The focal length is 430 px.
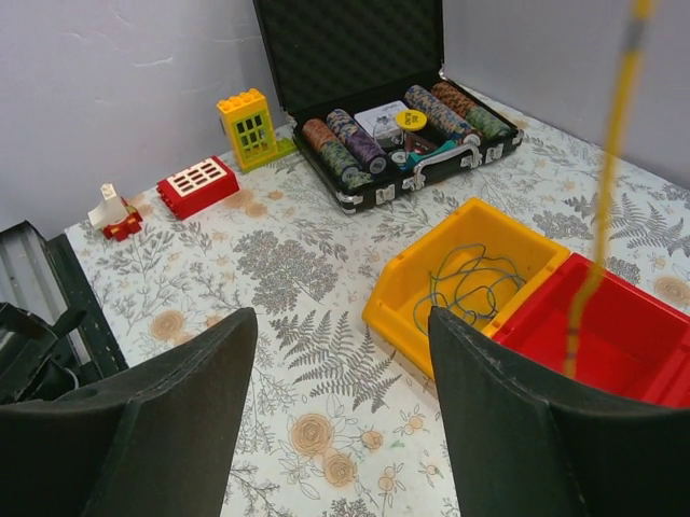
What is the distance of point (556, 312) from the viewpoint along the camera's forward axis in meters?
0.459

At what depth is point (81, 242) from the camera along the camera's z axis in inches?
23.09

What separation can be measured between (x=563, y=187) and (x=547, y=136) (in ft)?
0.418

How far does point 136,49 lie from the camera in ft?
1.934

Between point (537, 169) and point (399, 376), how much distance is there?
0.391 metres

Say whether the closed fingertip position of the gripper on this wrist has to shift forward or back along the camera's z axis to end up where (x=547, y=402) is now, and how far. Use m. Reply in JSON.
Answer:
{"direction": "back", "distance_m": 0.082}

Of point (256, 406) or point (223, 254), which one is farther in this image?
point (223, 254)

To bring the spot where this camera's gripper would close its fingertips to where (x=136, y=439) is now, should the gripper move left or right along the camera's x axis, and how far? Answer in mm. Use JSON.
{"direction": "left", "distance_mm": 31}

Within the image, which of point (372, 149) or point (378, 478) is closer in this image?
point (378, 478)

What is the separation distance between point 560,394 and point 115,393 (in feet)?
0.256

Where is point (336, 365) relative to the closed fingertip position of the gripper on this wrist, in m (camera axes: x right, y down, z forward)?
(-0.007, 0.087, 0.291)

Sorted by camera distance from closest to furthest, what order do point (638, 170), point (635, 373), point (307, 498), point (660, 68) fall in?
point (307, 498)
point (635, 373)
point (660, 68)
point (638, 170)

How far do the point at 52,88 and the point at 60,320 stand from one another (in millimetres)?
330

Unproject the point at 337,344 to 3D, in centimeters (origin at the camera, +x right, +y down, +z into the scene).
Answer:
(-0.8, 8.7, 45.7)

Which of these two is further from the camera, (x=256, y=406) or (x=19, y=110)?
(x=19, y=110)

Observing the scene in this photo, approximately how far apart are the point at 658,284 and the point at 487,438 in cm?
50.7

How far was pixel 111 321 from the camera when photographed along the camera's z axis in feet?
1.626

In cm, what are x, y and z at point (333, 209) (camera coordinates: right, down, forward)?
(-1.6, -7.5, 59.5)

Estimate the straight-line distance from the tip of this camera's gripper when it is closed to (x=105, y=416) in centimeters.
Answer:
9.7

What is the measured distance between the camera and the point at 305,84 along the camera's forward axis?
668 millimetres

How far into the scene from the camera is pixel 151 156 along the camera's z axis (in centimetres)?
68.7

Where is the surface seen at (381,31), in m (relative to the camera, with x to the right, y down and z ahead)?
(0.057, -0.370, 0.672)

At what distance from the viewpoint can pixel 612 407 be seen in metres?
0.063

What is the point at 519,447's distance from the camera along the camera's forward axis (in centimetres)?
7.3

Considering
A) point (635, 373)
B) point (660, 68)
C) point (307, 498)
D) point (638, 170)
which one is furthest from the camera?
point (638, 170)

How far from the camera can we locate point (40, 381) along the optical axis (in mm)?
384

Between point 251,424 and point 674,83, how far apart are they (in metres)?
0.640
